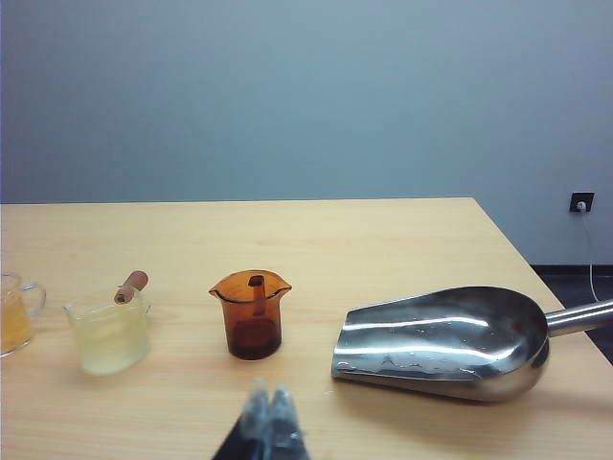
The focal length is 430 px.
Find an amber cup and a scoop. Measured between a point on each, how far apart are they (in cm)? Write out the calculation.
Amber cup: at (256, 302), depth ≈ 36.3 cm
Scoop: at (471, 342), depth ≈ 36.1 cm
Offset in the image plane ≈ 18.1 cm
Depth offset = 36.3 − 36.1 = 0.2 cm
Straight-line distance = √(offset in the image plane² + depth offset²) = √(18.1² + 0.2²) = 18.1 cm
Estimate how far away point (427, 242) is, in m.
0.602
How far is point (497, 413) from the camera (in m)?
0.320
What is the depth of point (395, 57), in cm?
163.9
